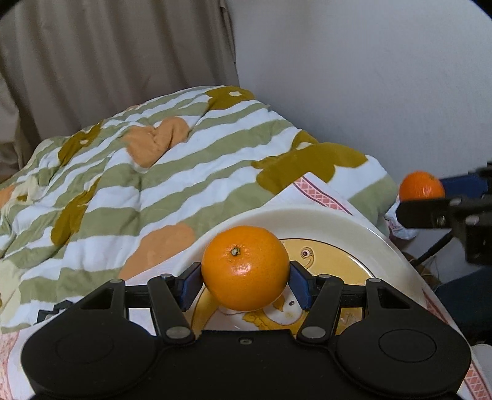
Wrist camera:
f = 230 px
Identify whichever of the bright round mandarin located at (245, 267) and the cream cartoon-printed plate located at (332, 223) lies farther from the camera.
The cream cartoon-printed plate.

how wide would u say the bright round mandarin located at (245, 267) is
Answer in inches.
~2.1 in.

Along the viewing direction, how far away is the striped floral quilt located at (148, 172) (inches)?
~23.1 in.

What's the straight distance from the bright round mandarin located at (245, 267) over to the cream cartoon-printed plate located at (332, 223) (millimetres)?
~101 mm.

